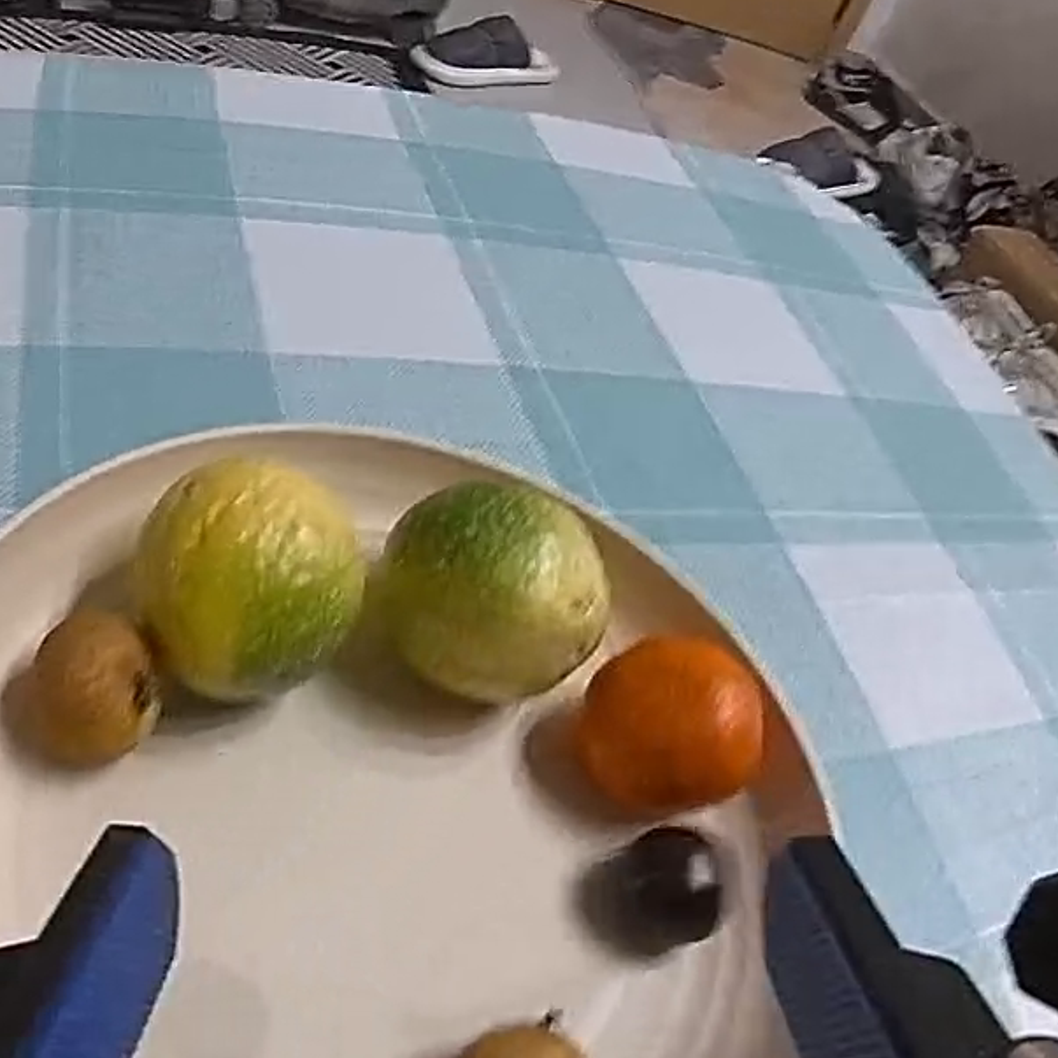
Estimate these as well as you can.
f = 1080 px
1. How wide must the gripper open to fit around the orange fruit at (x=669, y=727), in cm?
~4.1cm
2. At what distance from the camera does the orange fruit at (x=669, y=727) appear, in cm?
~22.3cm
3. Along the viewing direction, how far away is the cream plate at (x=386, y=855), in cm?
~21.6cm
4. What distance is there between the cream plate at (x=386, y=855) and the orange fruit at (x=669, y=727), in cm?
~6.5cm
